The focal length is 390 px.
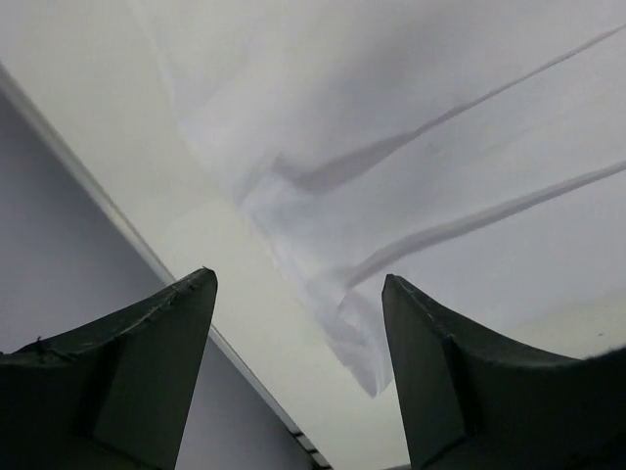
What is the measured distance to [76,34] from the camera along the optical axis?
0.242m

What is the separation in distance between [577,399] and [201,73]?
0.253m

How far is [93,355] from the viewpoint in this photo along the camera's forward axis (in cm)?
7.0

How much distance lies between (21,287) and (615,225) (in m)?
0.399

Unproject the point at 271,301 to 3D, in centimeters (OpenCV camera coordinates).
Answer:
(-3.4, 5.1, 31.3)

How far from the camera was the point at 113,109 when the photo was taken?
26.0cm

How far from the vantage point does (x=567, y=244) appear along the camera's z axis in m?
0.253

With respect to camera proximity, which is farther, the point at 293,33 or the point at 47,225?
the point at 47,225

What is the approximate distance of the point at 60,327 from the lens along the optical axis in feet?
0.892

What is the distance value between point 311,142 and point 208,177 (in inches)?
3.09

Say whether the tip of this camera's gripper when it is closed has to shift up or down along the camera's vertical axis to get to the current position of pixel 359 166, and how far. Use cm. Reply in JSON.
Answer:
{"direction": "up", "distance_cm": 6.3}

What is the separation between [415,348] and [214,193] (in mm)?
210

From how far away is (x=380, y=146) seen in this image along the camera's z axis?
0.243 m

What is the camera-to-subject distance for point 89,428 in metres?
0.069

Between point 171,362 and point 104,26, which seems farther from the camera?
point 104,26

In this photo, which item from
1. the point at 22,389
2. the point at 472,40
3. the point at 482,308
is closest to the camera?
the point at 22,389

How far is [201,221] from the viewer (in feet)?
0.950

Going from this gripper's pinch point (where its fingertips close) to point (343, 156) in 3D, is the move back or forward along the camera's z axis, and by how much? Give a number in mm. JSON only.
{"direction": "forward", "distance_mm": 100}

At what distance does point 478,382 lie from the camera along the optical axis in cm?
6.3

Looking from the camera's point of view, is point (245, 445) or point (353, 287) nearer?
point (353, 287)

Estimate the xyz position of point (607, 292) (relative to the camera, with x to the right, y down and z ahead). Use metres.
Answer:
(0.207, 0.038, 0.266)

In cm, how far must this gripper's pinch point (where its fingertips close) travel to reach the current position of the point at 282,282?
15.5

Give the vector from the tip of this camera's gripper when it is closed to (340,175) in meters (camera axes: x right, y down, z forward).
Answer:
(0.024, -0.058, 0.106)

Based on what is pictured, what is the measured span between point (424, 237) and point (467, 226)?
0.094 feet

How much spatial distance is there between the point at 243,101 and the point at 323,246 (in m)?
0.111

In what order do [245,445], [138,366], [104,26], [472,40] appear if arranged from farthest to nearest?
[245,445] > [104,26] > [472,40] > [138,366]

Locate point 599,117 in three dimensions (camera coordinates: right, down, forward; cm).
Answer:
(16.3, -6.9, 21.7)
